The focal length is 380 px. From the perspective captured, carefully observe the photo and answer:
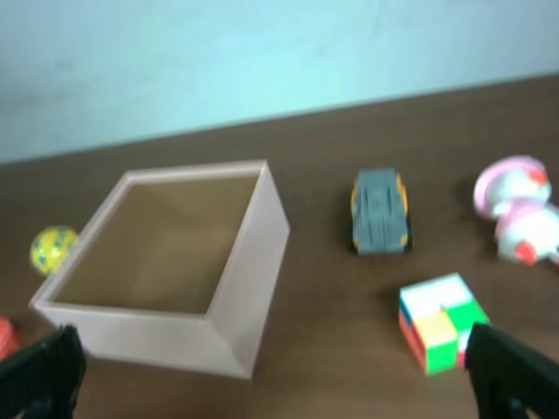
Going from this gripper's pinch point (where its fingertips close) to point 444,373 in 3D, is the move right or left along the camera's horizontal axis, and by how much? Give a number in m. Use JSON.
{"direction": "right", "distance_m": 0.136}

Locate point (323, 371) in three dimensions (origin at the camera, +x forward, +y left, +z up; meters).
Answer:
(0.333, -0.038, -0.143)

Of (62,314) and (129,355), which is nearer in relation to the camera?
(62,314)

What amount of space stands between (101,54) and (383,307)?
2.064 feet

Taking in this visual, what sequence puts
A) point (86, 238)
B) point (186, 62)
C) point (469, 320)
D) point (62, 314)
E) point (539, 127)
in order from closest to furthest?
point (469, 320) → point (62, 314) → point (86, 238) → point (539, 127) → point (186, 62)

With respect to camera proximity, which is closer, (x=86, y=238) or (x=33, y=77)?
(x=86, y=238)

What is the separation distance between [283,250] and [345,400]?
180 mm

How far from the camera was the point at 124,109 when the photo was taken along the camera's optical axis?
73.1 cm

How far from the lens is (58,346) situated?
82 millimetres

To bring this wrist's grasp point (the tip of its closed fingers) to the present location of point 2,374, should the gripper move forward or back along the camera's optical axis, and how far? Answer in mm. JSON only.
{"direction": "back", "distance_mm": 29}

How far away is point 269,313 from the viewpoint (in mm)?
388

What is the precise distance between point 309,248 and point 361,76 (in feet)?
1.12

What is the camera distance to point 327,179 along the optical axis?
0.52 meters

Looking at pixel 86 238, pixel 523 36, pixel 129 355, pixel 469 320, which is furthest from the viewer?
pixel 523 36

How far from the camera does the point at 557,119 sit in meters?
0.49

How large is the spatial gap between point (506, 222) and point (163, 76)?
58.3 centimetres

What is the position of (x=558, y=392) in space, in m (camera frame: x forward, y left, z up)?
(0.067, -0.049, -0.032)

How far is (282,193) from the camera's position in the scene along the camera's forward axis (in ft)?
1.71

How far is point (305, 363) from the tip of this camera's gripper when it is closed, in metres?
0.27

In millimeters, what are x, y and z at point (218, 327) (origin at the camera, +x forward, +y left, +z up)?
(288, 47, -90)

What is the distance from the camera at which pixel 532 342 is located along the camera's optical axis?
30.9 cm

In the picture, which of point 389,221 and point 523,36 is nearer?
point 389,221

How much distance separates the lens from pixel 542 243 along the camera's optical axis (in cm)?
33.2

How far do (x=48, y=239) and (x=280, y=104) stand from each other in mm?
429

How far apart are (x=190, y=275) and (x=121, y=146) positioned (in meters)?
0.43

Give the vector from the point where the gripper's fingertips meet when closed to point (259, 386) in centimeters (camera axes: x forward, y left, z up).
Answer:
(24.2, 1.5, -12.4)

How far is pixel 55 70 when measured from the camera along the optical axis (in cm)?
69.0
